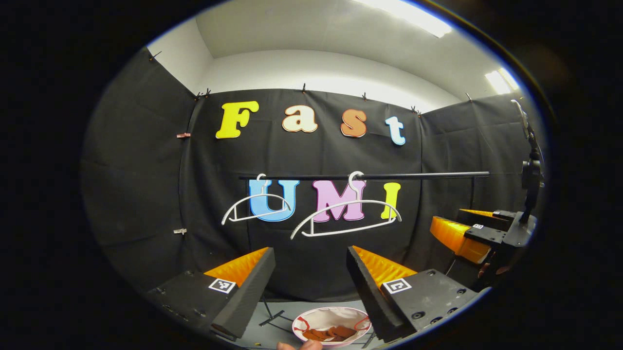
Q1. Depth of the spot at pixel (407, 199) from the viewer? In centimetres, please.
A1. Somewhere near 104.3cm.

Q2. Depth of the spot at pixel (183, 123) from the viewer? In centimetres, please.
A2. Somewhere near 78.0cm.

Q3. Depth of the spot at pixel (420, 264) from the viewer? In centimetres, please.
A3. Somewhere near 87.5cm.

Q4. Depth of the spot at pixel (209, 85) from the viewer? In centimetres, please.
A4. Somewhere near 100.2cm.

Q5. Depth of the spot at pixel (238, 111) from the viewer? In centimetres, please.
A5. Somewhere near 93.2cm.

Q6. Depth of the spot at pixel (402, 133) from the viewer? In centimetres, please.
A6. Somewhere near 108.0cm.

